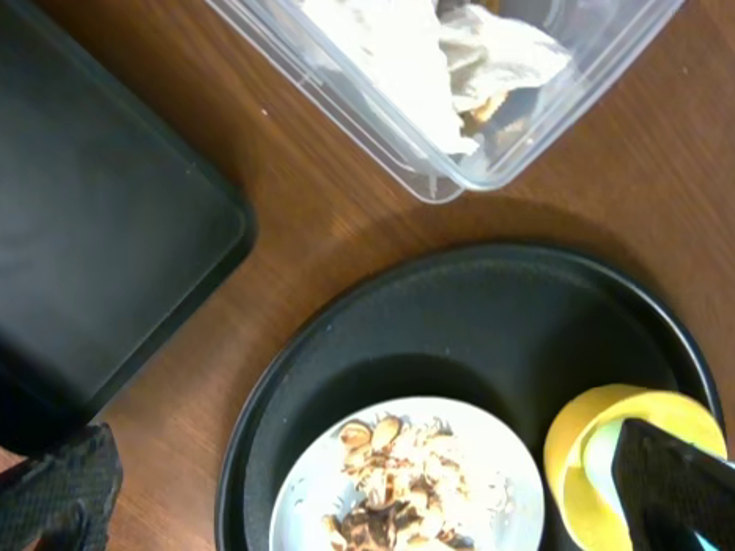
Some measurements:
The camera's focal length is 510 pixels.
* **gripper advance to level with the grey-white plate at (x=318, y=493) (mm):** 164
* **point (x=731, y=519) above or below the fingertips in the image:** below
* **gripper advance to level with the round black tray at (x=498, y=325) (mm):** 225
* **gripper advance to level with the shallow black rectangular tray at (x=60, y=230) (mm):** 203
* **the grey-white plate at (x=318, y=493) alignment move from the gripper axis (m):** left: 0.035 / down: 0.206
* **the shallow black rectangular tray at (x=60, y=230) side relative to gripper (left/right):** left
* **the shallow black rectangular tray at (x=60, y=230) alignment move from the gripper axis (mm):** left: 181 / down: 38
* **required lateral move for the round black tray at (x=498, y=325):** right
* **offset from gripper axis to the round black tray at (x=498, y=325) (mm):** right: 86 / down: 115
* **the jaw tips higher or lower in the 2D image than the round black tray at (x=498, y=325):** lower
